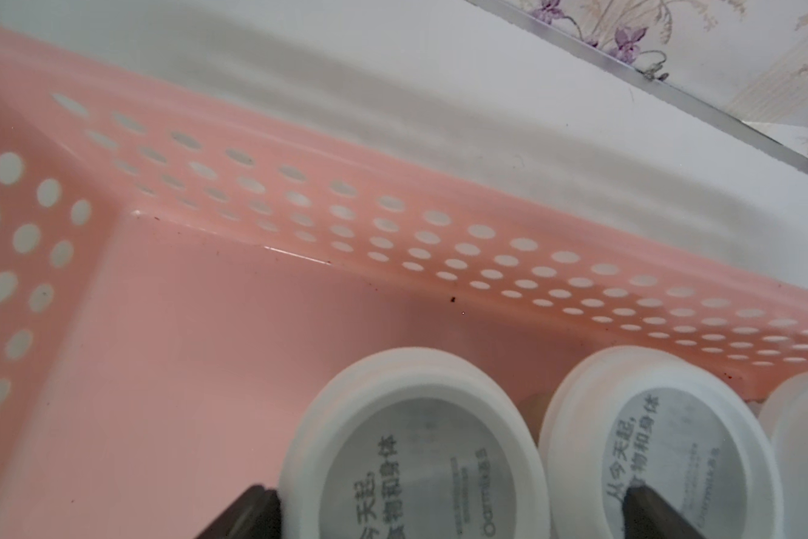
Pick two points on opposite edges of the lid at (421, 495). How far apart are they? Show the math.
True size ≈ 6.4 cm
Opposite edges: (280, 495), (547, 495)
Apparent size = 547 − 280 = 267 px
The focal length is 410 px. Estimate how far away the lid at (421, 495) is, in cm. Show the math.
Depth = focal length × true size ÷ apparent size = 410 × 6.4 ÷ 267 = 9.8 cm
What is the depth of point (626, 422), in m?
0.12
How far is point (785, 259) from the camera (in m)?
0.26
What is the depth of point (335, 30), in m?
0.22
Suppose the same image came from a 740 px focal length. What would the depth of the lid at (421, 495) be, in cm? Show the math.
Depth = focal length × true size ÷ apparent size = 740 × 6.4 ÷ 267 = 17.7 cm
